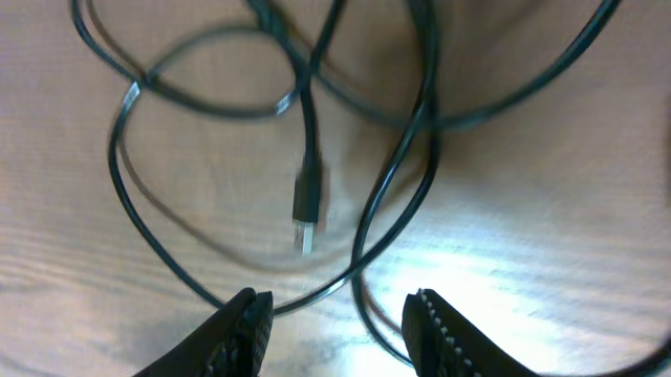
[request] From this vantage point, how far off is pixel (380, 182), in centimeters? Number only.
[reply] 15.0
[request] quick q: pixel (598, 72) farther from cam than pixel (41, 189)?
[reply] nope
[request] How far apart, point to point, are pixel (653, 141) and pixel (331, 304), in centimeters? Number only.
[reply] 14.6
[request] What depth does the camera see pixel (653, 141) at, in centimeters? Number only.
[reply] 12.4
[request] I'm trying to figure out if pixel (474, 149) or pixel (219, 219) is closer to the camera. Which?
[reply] pixel (474, 149)
